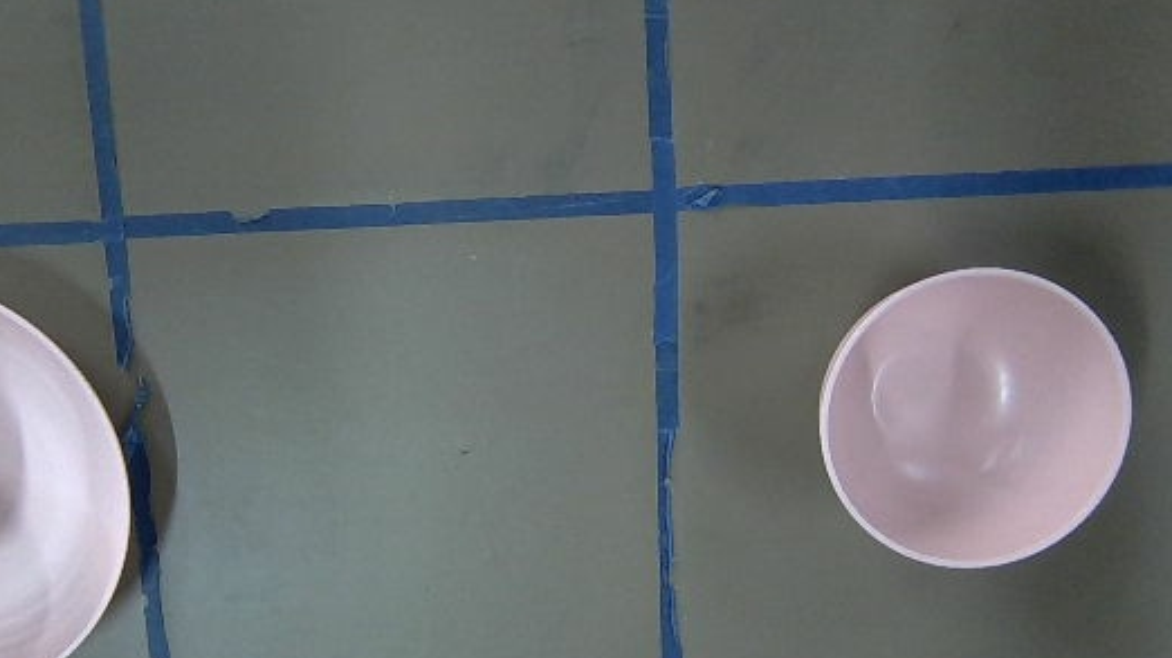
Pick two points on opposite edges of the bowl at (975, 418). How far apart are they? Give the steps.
Physical size ≈ 11.8 cm
Opposite edges: (976, 268), (976, 567)
Size in pixels = 567 - 268 = 299 px
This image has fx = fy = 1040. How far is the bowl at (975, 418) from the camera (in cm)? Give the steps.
Distance from the camera = focal length × physical size / size in pixels = 1040 × 11.8 / 299 = 41.0 cm
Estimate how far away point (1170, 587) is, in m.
0.46
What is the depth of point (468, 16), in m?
0.43
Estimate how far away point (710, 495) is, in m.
0.47
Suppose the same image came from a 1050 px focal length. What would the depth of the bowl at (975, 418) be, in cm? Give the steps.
Distance from the camera = focal length × physical size / size in pixels = 1050 × 11.8 / 299 = 41.4 cm
